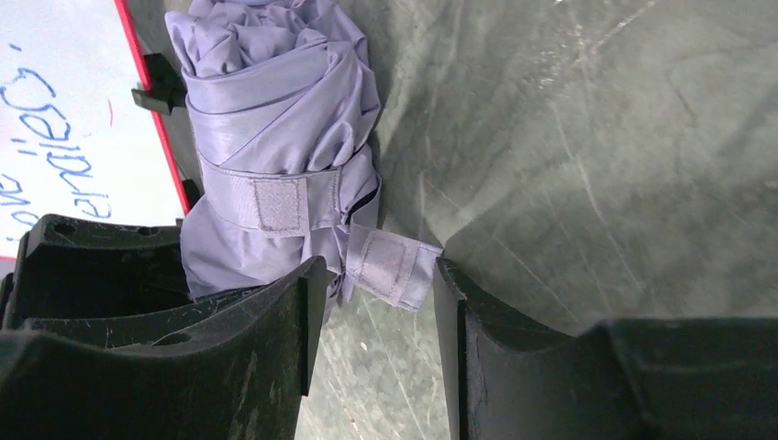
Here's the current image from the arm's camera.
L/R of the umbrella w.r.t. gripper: left
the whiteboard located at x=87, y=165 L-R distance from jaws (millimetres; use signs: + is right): -290
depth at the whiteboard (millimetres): 376
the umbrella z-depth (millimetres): 122
